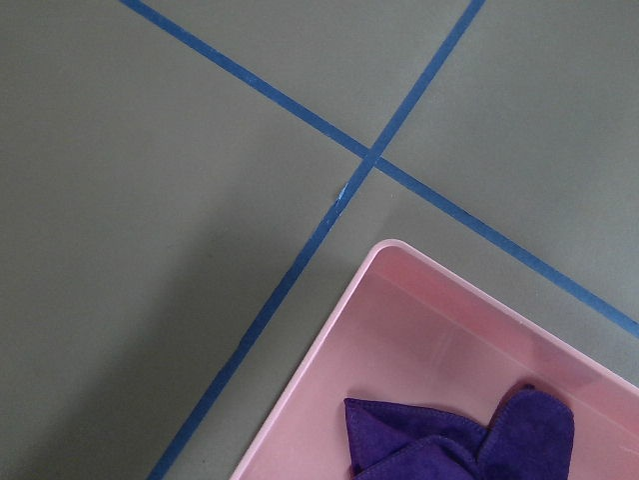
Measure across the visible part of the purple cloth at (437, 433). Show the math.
Physical span ≈ 17.1 cm
Opposite edges: (348, 433), (573, 433)
Span in pixels = 573 - 348 = 225 px
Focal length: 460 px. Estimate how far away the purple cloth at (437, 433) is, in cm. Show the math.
Depth = focal length × physical span / span in pixels = 460 × 17.1 / 225 = 35.0 cm
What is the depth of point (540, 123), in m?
0.391
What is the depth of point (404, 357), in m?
0.360
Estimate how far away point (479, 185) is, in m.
0.383
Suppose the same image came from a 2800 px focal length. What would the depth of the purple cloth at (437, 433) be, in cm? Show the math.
Depth = focal length × physical span / span in pixels = 2800 × 17.1 / 225 = 212.8 cm
